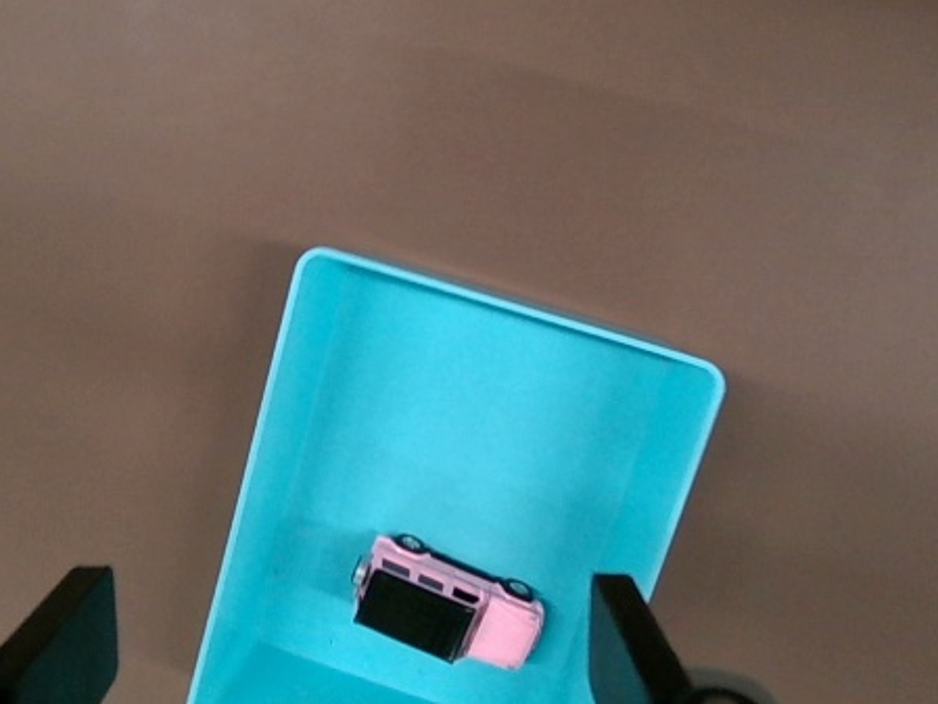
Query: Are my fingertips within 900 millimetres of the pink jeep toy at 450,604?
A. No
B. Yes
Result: B. Yes
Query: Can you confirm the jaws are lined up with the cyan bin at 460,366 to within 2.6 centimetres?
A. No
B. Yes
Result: A. No
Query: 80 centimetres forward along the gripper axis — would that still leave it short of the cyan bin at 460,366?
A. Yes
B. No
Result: B. No
